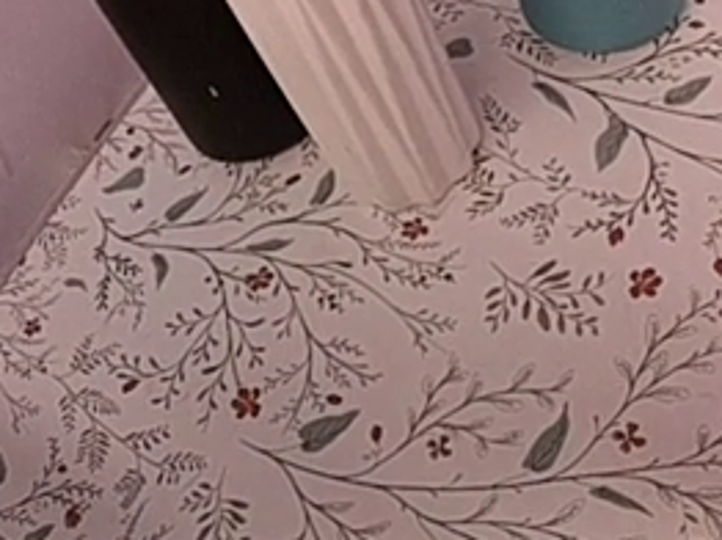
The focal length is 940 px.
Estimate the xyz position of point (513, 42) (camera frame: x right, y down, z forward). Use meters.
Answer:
(0.090, -0.138, 0.552)

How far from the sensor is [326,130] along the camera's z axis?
0.46m

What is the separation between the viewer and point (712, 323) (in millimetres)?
408

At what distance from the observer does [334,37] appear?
406 millimetres

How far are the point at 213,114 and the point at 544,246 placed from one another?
0.674 ft

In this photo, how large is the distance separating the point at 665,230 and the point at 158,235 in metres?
0.30

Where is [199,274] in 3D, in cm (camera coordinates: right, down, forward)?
(-9.3, 0.2, 54.0)

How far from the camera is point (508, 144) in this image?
1.668ft

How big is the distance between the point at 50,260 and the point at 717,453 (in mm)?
430

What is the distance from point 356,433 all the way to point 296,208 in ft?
0.50

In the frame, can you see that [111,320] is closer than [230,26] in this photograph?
No

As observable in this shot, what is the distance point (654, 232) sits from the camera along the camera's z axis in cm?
44.4

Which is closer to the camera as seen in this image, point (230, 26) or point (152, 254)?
point (230, 26)

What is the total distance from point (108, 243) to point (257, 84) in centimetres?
14.8

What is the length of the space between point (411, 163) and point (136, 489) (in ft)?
0.72

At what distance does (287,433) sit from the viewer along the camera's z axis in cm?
45.7

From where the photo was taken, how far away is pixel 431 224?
496 mm

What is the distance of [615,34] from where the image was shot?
503 millimetres

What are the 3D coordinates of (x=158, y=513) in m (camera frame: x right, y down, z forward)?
(-0.104, 0.122, 0.460)

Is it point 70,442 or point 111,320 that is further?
point 111,320

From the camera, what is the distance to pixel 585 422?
0.40 metres
